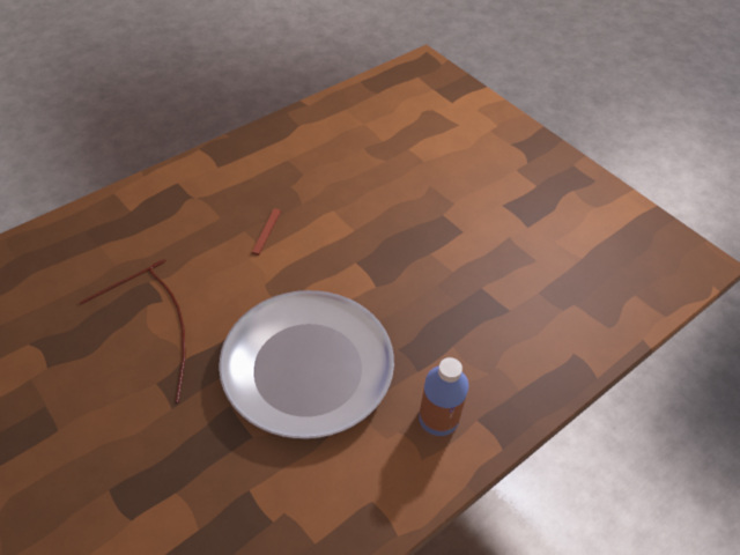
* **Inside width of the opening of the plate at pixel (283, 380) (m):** 0.25 meters
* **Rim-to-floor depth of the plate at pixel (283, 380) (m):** 0.03 meters
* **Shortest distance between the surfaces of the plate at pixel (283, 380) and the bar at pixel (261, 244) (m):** 0.12 meters
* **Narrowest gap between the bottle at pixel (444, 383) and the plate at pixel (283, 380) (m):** 0.05 meters
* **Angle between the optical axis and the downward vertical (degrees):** 39°
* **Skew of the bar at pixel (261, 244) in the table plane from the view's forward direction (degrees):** 12°
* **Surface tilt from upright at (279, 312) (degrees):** 63°
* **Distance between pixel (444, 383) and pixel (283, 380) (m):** 0.26 meters
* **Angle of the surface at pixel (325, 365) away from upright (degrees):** 90°
